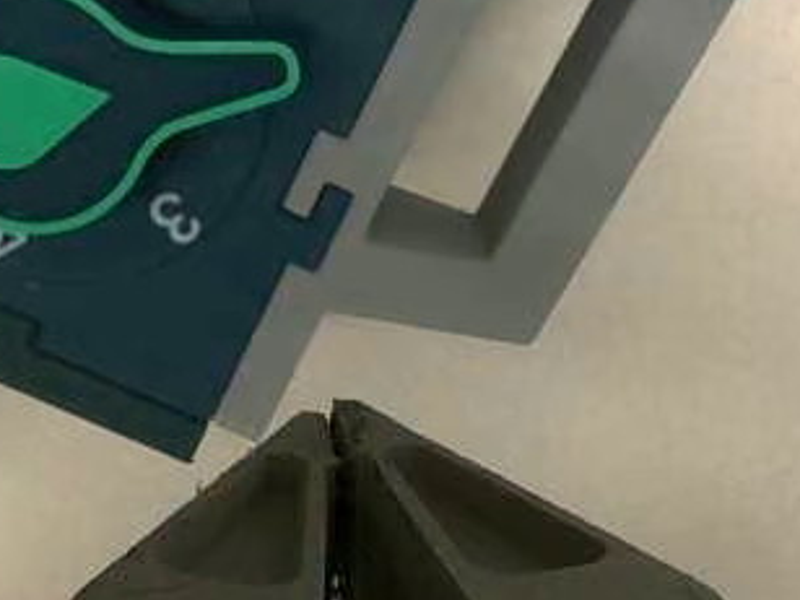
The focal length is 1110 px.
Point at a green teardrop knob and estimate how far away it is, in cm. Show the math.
Location: (42, 110)
Edges: (54, 236), (117, 16)
Apparent span = sqrt((117 - 54)^2 + (236 - 16)^2) = 229 px
Physical span: about 3.7 cm
Distance = focal length * physical span / apparent span = 1110 * 3.7 / 229 = 17.9 cm
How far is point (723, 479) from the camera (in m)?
0.300
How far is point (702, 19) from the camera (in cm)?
17.9
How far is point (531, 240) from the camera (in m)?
0.195
